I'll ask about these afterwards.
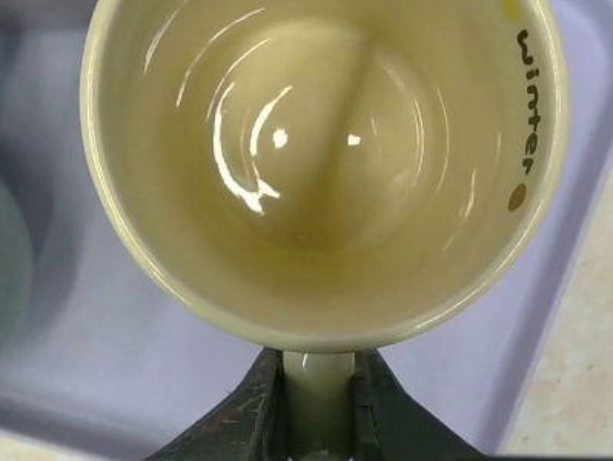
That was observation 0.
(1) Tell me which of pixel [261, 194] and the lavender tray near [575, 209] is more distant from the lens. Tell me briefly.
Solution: It's the lavender tray near [575, 209].
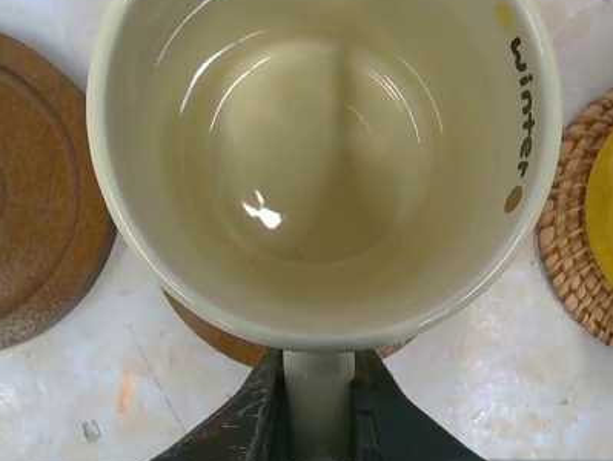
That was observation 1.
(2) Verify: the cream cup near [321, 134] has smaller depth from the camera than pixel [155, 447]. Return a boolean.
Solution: True
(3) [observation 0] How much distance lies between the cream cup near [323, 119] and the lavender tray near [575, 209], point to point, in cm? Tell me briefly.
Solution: About 13.4 cm apart.
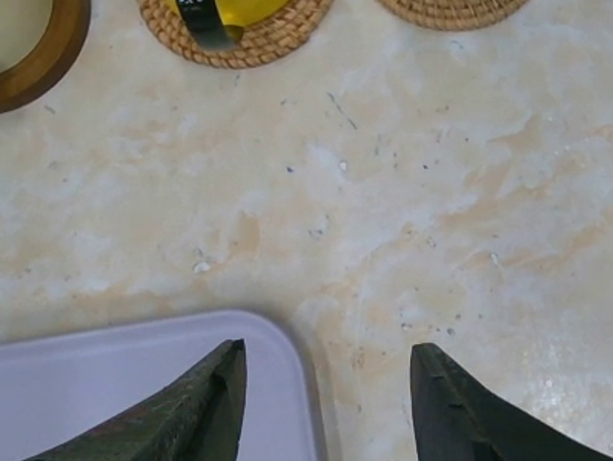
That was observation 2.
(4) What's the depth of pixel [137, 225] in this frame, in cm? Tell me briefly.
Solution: 30.3 cm or so.
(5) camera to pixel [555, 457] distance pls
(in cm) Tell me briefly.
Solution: It's roughly 7.6 cm from the lens.
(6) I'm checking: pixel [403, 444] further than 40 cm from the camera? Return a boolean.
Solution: False
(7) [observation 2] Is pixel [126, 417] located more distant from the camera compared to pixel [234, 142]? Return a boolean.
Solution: False
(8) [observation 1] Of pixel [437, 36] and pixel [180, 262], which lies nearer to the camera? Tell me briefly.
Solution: Pixel [180, 262] is nearer.
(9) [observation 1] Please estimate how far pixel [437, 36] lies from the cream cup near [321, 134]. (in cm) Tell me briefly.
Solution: 3.3 cm
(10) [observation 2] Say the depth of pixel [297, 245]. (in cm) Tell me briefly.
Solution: 28.9 cm or so.
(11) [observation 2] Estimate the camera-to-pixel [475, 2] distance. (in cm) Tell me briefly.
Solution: Pixel [475, 2] sits about 29.8 cm away.
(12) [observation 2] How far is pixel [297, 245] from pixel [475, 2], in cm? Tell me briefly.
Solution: Straight line: 14.7 cm.
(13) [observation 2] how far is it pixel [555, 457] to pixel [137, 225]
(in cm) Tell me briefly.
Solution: Around 25.7 cm, point to point.
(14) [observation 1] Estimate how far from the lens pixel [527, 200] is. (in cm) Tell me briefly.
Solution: Roughly 10.3 cm from the viewpoint.
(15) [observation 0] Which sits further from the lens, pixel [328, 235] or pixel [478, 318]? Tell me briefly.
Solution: That's pixel [478, 318].
